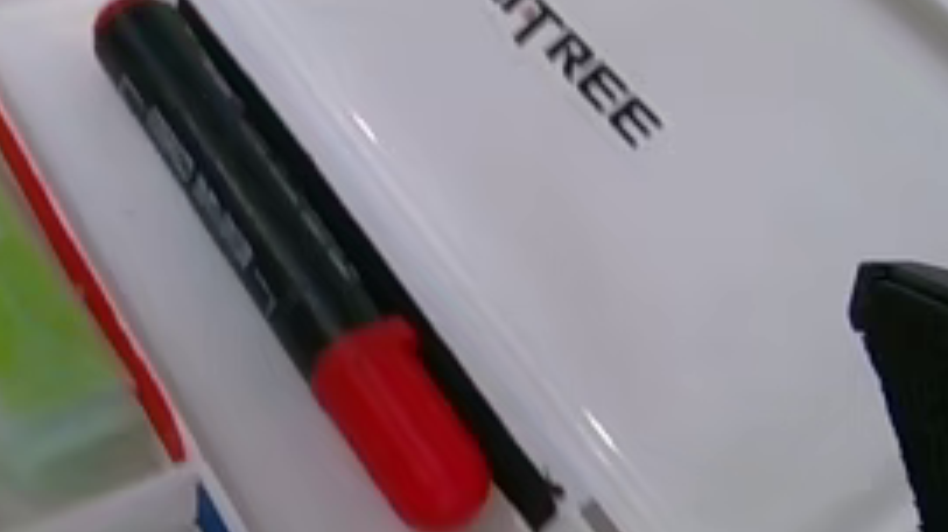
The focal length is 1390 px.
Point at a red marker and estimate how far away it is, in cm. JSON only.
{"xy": [355, 351], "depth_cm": 21.9}
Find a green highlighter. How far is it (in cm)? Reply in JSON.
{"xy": [36, 383], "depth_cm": 20.6}
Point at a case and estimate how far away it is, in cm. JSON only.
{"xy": [627, 85], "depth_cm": 20.8}
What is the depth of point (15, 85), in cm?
27.4
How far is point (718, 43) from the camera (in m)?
0.196
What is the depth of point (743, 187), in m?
0.193
